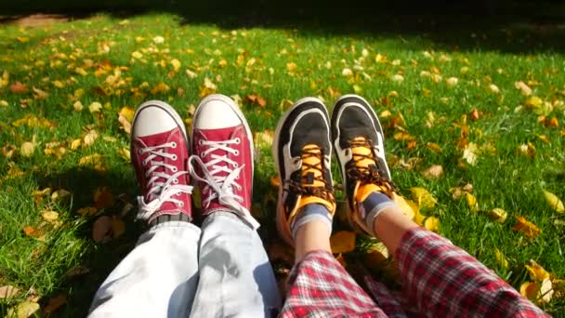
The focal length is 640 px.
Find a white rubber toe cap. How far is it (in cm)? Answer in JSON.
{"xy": [216, 115], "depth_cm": 104.7}
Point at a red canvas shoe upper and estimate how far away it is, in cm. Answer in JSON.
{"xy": [223, 158], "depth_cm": 100.8}
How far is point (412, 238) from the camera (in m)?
0.760
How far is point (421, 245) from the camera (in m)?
0.747
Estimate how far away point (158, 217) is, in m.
0.884
